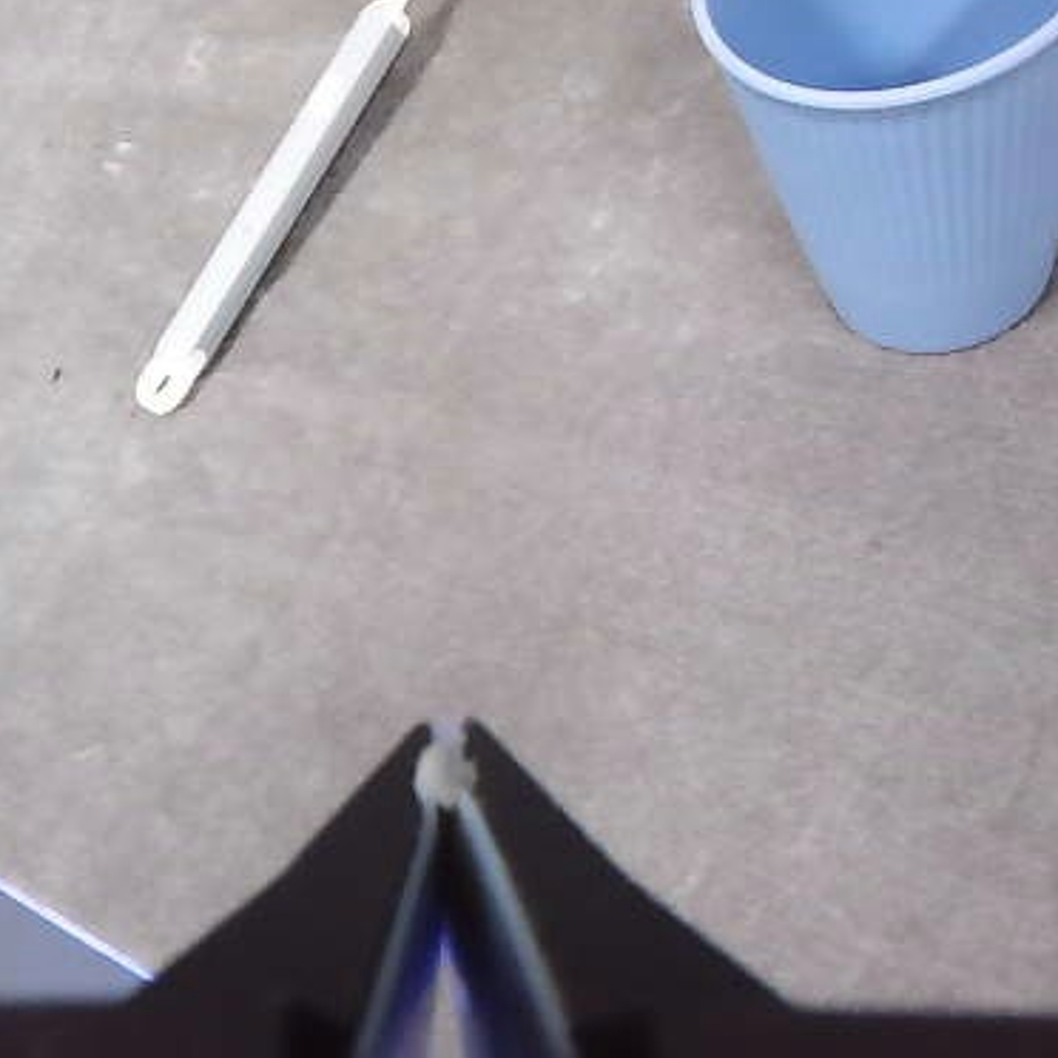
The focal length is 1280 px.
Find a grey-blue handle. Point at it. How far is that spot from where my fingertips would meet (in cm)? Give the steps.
Where the fingertips would meet: pixel (448, 755), depth ≈ 13.4 cm
Grey-blue handle: pixel (348, 83), depth ≈ 45.1 cm
Forward = object depth - fingertip depth = 45.1 - 13.4 = 31.7 cm
Right of the fingertips ≈ -3.5 cm
Down from the fingertips ≈ -17.5 cm
Total distance = √(forward² + right² + down²) = √(31.7² + (-3.5)² + (-17.5)²) = 36.4 cm
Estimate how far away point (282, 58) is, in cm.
49.5
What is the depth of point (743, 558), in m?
0.33
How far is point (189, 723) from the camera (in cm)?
37.1
